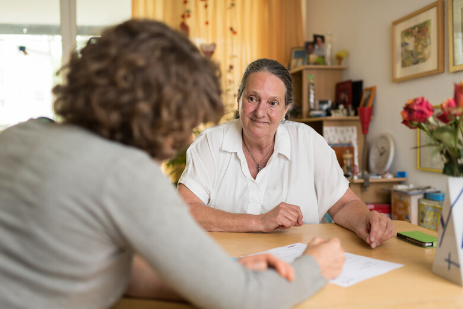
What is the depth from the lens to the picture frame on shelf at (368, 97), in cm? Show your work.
Edges: (370, 86), (366, 107)
Actual span parallel to the image plane ≈ 17.5 cm
Apparent span = √((370 - 366)² + (107 - 86)²) = 21 px
Focal length ≈ 390 px
Depth = focal length · actual span / apparent span = 390 · 17.5 / 21 = 325.0 cm
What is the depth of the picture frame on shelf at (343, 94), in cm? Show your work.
Edges: (346, 80), (346, 108)
Actual span parallel to the image plane ≈ 25.4 cm
Apparent span = 108 - 80 = 28 px
Depth = focal length · actual span / apparent span = 390 · 25.4 / 28 = 353.8 cm
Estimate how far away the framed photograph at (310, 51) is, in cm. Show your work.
Edges: (309, 41), (313, 64)
Actual span parallel to the image plane ≈ 23.1 cm
Apparent span = √((313 - 309)² + (64 - 41)²) = 23 px
Depth = focal length · actual span / apparent span = 390 · 23.1 / 23 = 391.7 cm
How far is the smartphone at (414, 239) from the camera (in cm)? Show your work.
Edges: (397, 232), (436, 245)
Actual span parallel to the image plane ≈ 13.0 cm
Apparent span = √((436 - 397)² + (245 - 232)²) = 41 px
Depth = focal length · actual span / apparent span = 390 · 13.0 / 41 = 123.7 cm
